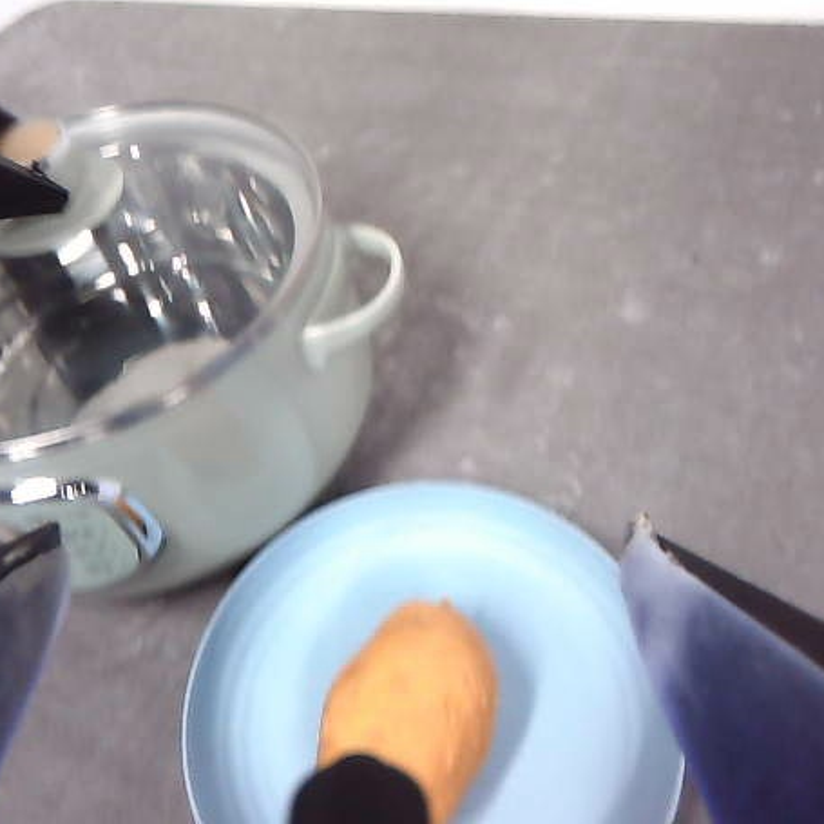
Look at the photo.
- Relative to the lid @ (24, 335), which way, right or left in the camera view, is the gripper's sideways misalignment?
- right
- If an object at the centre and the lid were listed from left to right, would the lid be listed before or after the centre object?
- before
